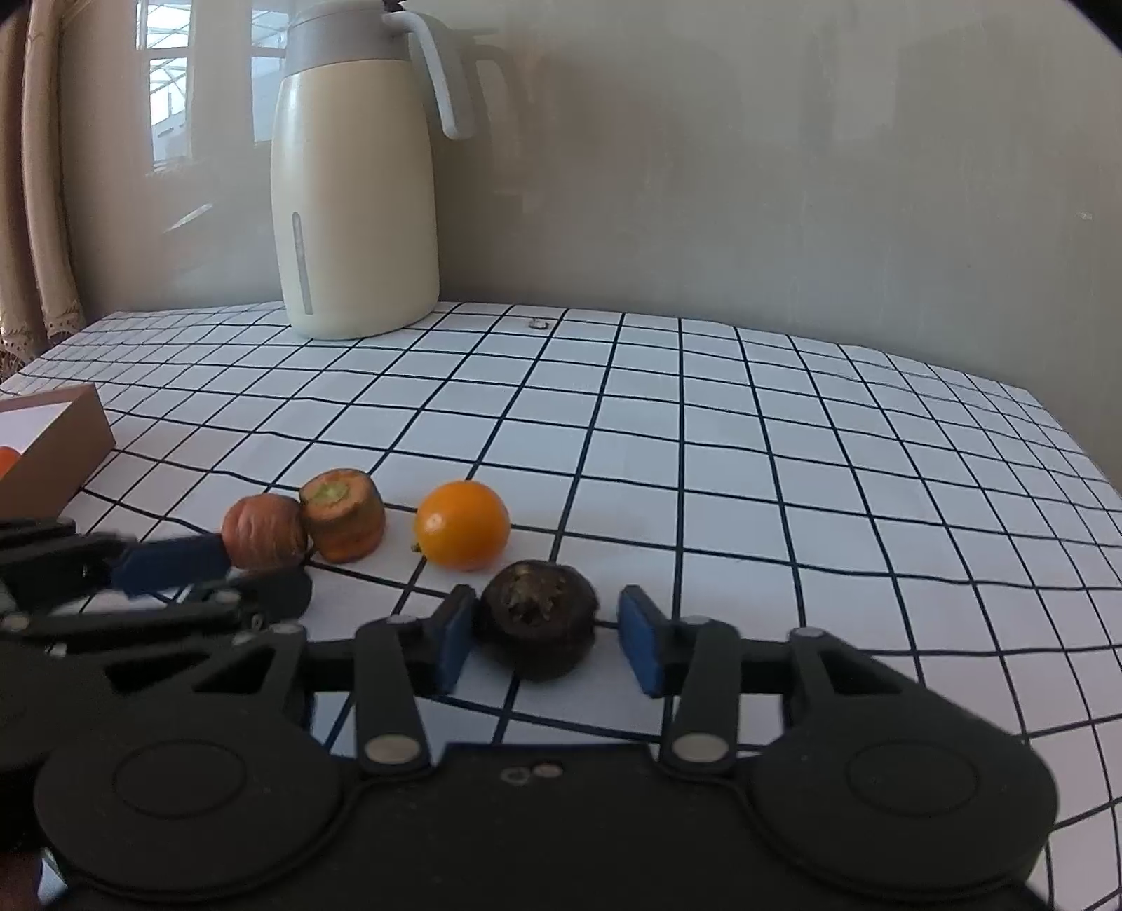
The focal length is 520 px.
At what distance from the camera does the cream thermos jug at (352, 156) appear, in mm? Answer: Somewhere near 299mm.
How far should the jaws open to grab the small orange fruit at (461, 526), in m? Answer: 0.033m, roughly.
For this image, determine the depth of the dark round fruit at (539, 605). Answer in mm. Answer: Depth: 148mm.
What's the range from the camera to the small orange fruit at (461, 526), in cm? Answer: Estimated at 17.7cm.
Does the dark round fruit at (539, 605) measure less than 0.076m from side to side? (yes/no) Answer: Yes.
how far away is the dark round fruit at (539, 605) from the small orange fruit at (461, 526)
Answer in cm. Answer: Close to 4.4cm.
